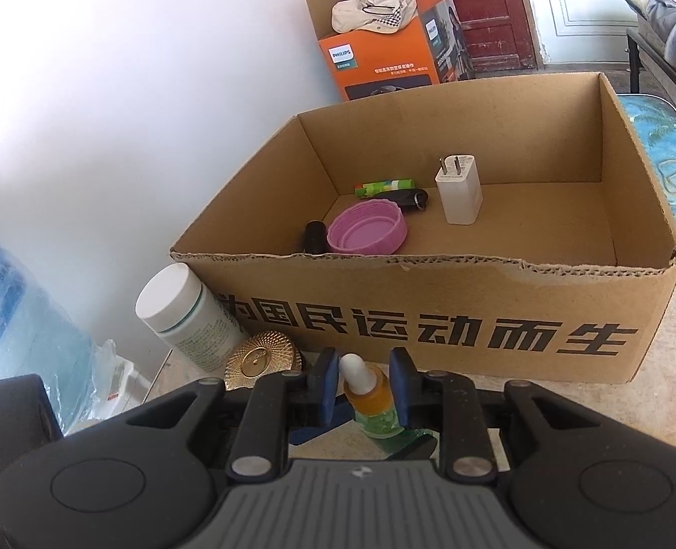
Give me the range from the camera to the surface at (451, 304). Roughly is fine.
About 17 centimetres.
Find the depth of the surface at (167, 228). Roughly is fine.
About 93 centimetres.
The surface at (413, 83) vs the surface at (279, 523): how much deeper into the scene is the first? Roughly is fine.
About 116 centimetres.
Next, the distance between the surface at (279, 523) and the surface at (451, 304). Roughly is fine.
About 15 centimetres.
Estimate how far from the lens the surface at (312, 64) is. Roughly is fine.
About 135 centimetres.
